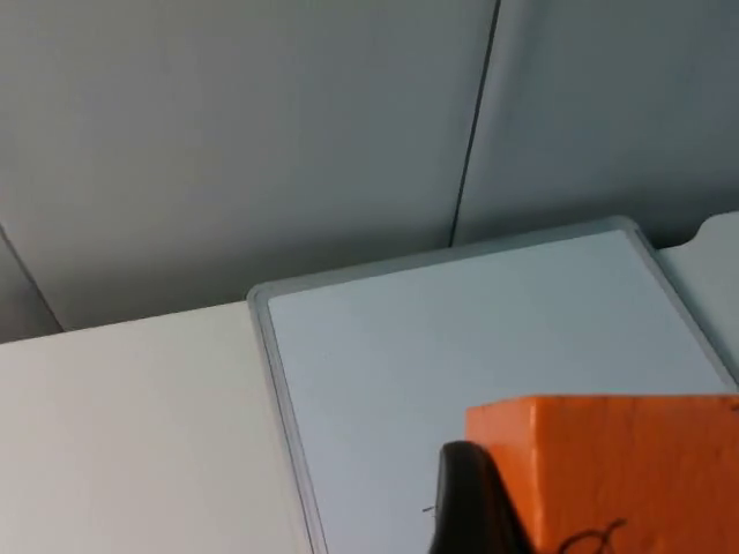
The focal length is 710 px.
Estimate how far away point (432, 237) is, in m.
0.729
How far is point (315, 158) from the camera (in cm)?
60.7
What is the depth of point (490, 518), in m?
0.087
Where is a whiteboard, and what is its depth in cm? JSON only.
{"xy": [383, 351], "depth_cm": 62.6}
